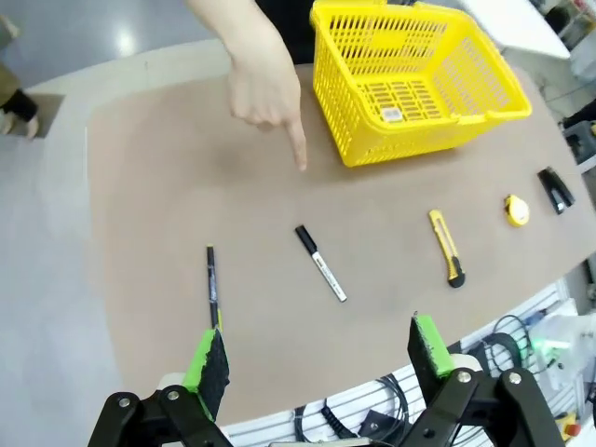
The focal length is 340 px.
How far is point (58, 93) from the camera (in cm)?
143.0
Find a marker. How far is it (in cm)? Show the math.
Position in the image: (309, 244)
Endpoints: (298, 226), (345, 300)
Size in pixels = √((345 - 298)² + (300 - 226)²) = 88 px
Real size ≈ 13.6 cm
Distance from the camera = focal length × real size / size in pixels = 340 × 13.6 / 88 = 52.5 cm
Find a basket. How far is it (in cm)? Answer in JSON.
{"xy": [413, 81], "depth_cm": 66.1}
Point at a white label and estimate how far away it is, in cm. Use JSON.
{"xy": [392, 114], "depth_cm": 62.3}
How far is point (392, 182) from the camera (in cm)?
58.7
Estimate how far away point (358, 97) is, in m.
0.397
